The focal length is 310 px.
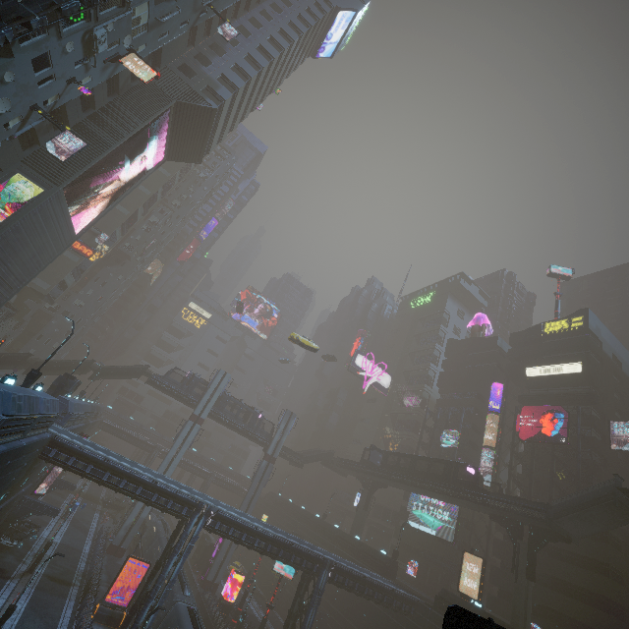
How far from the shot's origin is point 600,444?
4019cm

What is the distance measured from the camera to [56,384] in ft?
107

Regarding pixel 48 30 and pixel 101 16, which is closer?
pixel 48 30

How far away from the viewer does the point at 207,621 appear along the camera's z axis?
122 ft

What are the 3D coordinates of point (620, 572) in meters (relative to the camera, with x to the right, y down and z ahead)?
(32.64, 27.51, 33.53)

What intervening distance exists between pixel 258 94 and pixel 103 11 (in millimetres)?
28839

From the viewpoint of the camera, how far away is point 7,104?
18.5 meters

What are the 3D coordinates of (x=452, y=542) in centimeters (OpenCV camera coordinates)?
(1969, 3244, 4484)

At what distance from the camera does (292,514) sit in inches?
2445

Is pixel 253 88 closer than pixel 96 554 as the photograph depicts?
No

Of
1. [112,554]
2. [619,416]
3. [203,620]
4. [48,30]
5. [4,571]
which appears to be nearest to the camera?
[48,30]

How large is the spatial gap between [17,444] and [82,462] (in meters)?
9.32

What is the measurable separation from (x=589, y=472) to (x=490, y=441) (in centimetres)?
1796

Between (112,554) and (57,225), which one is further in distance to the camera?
(112,554)

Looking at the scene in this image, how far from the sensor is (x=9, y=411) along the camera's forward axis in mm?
13109

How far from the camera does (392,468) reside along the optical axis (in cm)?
4869

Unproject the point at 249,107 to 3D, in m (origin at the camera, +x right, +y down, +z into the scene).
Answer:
(-9.42, -29.81, 45.31)

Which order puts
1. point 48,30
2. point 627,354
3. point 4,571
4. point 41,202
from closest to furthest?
point 48,30, point 41,202, point 4,571, point 627,354

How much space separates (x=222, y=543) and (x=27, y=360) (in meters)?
39.3

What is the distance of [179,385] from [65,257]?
27480 mm

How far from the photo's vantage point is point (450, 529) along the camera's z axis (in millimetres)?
46188

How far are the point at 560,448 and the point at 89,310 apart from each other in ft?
279

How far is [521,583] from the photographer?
101ft
